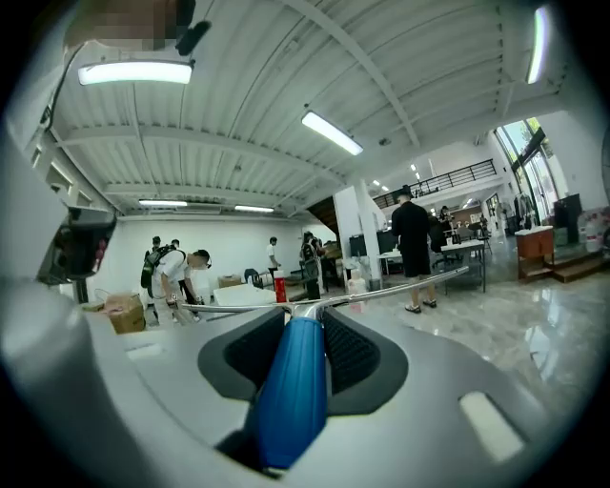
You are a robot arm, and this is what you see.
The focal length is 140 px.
Given the spot at (x=304, y=177) and the spot at (x=201, y=153), return the one farther from the camera. -> the spot at (x=304, y=177)
Of the two, the spot at (x=240, y=187) and the spot at (x=293, y=247), which one is farther back? -> the spot at (x=293, y=247)
From this vantage point, how far off is the spot at (x=178, y=169)? -> 212cm
Say the depth of the spot at (x=347, y=274). -> 308cm
How far does the camera sit from the spot at (x=271, y=166)? -> 281cm
